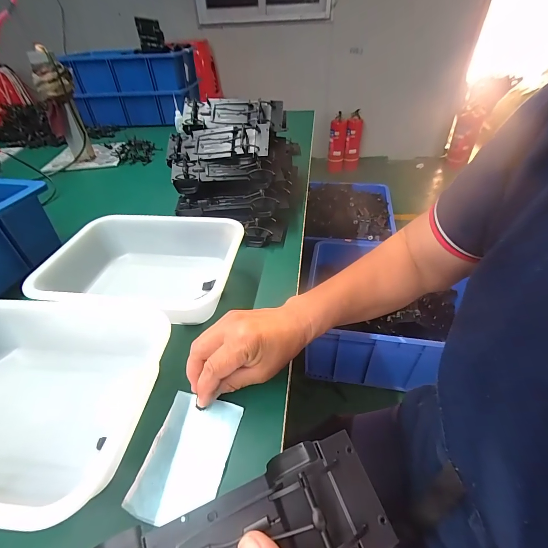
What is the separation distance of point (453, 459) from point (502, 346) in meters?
0.108

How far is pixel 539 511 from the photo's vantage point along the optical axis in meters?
0.189

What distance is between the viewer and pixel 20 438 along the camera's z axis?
0.291 m

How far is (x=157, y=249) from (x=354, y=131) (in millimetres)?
2534

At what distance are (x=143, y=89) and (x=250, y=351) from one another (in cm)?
113.5

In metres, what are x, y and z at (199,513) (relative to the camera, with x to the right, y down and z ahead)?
(-0.049, 0.157, 0.195)

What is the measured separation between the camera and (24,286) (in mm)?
356

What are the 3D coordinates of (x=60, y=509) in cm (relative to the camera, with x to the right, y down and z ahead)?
(-14.0, 15.4, 19.5)

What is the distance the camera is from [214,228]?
0.453 meters

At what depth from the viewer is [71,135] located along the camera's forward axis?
77.6 cm

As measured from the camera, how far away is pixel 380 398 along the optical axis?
105.7cm

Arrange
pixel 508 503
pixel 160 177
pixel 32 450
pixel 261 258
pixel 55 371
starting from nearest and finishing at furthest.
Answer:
pixel 508 503
pixel 32 450
pixel 55 371
pixel 261 258
pixel 160 177

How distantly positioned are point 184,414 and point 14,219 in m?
0.379

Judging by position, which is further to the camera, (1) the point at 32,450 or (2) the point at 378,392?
(2) the point at 378,392

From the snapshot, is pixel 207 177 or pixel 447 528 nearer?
pixel 447 528

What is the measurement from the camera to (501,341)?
21.2cm

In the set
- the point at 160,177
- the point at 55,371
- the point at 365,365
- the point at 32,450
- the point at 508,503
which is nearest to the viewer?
the point at 508,503

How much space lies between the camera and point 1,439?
29.0cm

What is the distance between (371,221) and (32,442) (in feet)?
4.427

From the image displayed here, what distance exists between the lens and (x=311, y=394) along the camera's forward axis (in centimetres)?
107.8

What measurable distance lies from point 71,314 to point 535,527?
0.449 metres

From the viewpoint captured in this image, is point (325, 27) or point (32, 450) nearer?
point (32, 450)

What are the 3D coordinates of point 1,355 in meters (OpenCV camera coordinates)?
(-0.320, 0.096, 0.350)
